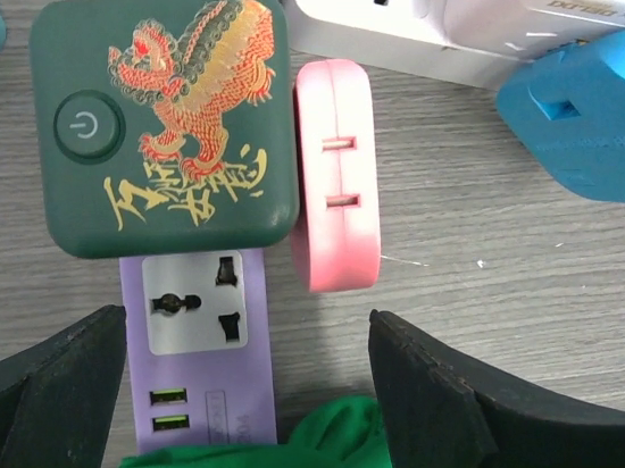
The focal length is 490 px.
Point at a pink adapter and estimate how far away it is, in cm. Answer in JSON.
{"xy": [334, 189], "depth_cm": 11.0}
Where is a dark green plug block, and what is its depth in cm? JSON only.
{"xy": [165, 120], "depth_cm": 10.4}
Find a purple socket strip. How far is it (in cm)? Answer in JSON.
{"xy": [199, 359], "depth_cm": 16.9}
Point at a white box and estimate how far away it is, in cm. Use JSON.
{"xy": [500, 24], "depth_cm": 14.6}
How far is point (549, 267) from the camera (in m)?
0.211
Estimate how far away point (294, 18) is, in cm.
17.4
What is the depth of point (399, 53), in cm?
18.3
